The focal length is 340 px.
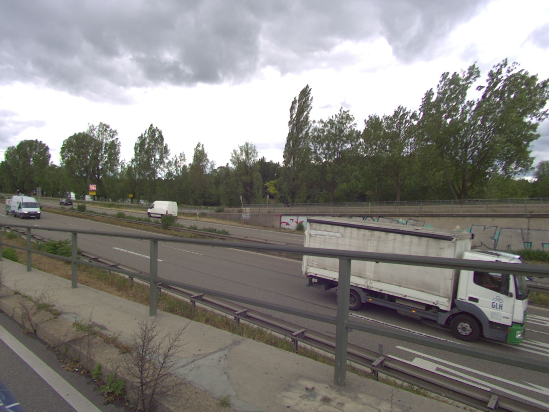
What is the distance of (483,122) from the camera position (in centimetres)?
4491

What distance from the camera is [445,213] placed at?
3751cm

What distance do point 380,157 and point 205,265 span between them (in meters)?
32.1

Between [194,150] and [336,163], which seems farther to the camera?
[194,150]

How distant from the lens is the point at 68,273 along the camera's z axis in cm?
1528

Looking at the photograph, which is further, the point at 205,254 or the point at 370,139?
the point at 370,139

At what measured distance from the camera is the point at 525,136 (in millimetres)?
36961

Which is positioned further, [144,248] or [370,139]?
[370,139]

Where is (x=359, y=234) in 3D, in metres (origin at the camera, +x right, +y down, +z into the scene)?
(3.00, 1.00, 12.38)

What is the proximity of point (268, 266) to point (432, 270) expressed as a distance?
9.67 metres

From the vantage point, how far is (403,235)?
11.4 m

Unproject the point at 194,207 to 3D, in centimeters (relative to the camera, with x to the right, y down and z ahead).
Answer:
(-1765, 35, 7434)

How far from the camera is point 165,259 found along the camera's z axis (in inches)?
805

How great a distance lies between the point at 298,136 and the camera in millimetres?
56277

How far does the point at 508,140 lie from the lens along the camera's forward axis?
38.1m

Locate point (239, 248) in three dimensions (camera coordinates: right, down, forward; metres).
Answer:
(-2.64, 3.09, 25.61)

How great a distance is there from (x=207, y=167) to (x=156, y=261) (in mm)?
60411

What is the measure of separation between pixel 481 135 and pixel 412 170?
13.7 metres

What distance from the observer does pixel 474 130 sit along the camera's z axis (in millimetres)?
38183

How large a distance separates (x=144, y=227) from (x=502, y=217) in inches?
1263

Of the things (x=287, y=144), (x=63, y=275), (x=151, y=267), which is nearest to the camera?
(x=63, y=275)

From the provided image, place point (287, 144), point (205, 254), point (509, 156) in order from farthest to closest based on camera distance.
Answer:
point (287, 144), point (509, 156), point (205, 254)

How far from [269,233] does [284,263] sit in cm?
2366
